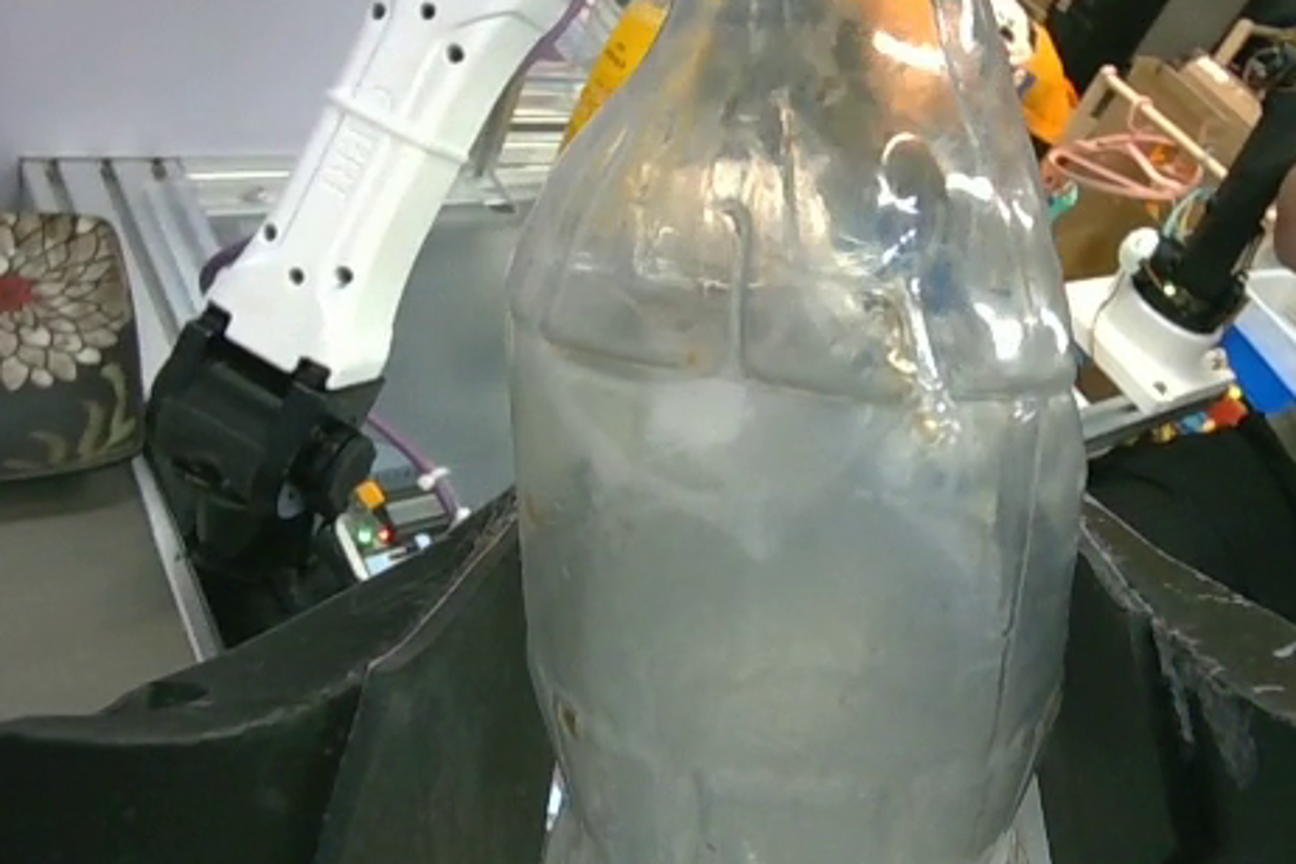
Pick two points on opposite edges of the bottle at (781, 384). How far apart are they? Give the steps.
Real size ≈ 5.2 cm
Edge pixels: (511, 384), (1072, 384)
Size in pixels = 1072 - 511 = 561 px
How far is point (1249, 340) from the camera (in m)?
2.367
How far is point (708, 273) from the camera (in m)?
0.092
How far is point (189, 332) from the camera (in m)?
0.452
